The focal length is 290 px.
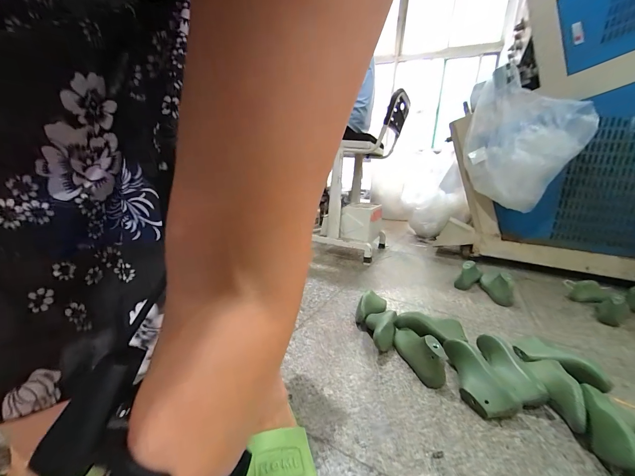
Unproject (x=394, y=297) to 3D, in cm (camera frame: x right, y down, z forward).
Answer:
(27.2, 21.1, 100.5)

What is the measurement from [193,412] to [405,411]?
0.525m

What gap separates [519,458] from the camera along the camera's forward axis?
464 millimetres

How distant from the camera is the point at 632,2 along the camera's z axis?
1217mm

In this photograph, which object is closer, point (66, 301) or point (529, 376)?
point (66, 301)

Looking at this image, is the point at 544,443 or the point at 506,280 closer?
the point at 544,443

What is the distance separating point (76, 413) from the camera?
164mm

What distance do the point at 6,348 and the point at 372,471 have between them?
0.461m

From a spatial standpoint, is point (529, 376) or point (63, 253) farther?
point (529, 376)

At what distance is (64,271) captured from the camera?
0.818 ft

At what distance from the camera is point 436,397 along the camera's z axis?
1.872ft

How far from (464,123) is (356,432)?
152.1cm

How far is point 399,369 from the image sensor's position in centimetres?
64.1

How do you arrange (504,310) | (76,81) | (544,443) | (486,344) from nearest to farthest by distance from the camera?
(76,81) < (544,443) < (486,344) < (504,310)

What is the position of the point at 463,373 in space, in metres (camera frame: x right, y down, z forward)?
(0.308, 0.288, 0.604)

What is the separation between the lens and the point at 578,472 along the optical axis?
1.474 ft

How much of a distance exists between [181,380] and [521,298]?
1.239 metres

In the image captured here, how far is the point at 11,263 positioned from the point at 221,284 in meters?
0.209

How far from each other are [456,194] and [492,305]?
1.123 meters

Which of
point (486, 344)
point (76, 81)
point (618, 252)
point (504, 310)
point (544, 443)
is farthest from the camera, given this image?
point (618, 252)

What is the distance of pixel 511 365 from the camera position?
614 mm

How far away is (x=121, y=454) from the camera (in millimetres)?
152

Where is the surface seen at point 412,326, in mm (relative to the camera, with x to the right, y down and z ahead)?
(250, 234, 755)
